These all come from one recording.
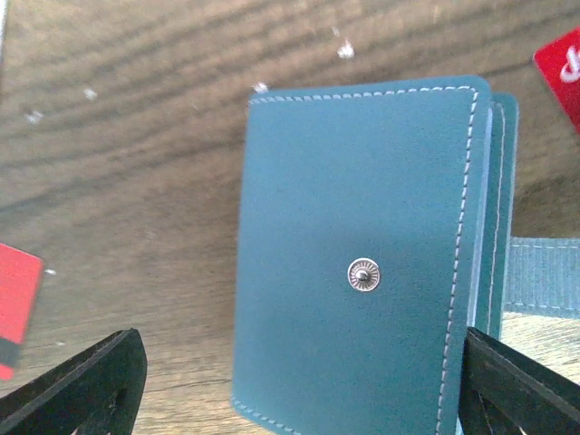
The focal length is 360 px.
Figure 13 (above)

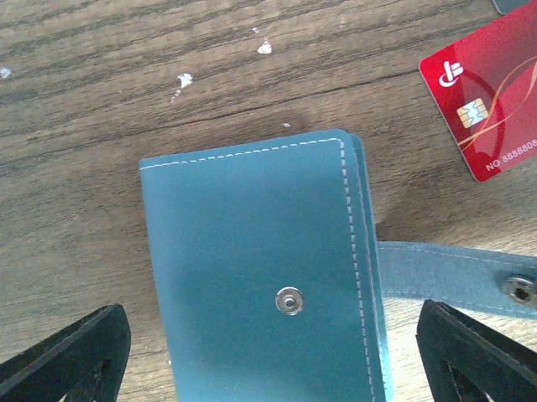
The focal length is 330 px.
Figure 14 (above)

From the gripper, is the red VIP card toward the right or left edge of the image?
Right.

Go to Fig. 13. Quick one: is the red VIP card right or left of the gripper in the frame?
Left.

